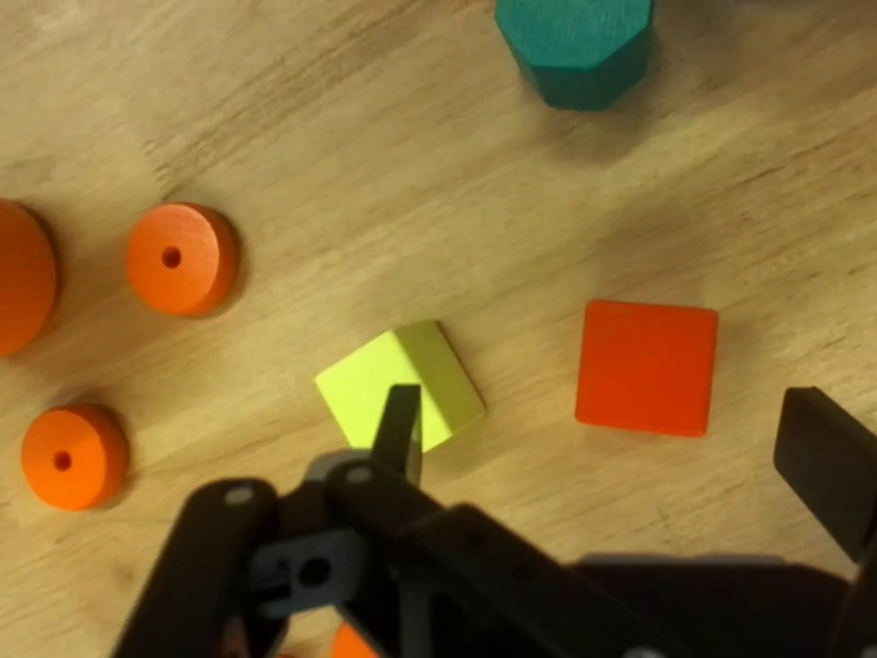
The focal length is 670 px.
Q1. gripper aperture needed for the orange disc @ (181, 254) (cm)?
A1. About 3.7 cm.

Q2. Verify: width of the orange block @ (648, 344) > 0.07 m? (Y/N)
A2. N.

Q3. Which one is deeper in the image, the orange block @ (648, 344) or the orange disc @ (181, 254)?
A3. The orange disc.

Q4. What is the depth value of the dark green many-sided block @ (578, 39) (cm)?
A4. About 16.1 cm.

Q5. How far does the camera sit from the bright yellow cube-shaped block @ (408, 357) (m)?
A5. About 0.184 m.

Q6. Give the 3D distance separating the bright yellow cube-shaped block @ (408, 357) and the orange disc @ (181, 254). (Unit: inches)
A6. About 3.7 in.

